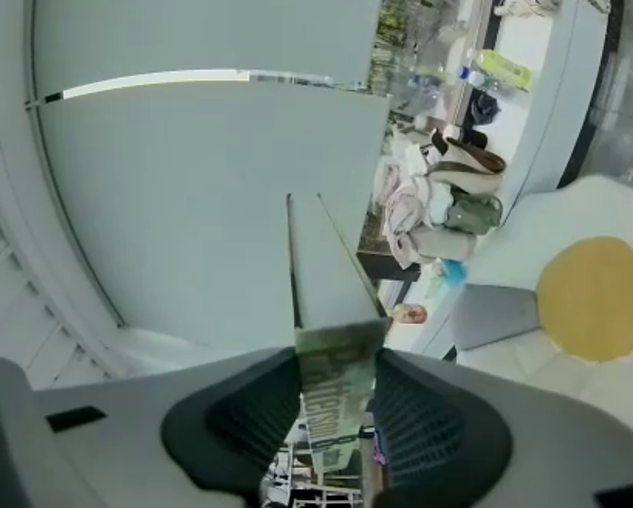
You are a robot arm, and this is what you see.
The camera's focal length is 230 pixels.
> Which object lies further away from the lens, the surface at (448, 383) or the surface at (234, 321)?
Farther: the surface at (234, 321)
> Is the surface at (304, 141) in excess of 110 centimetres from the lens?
no
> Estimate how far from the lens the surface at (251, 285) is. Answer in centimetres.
About 125.6 centimetres.
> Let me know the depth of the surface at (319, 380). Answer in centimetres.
It's roughly 10.4 centimetres from the lens.
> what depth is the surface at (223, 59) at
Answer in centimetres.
62.3 centimetres or so.
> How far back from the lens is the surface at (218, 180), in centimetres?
Approximately 89.8 centimetres.
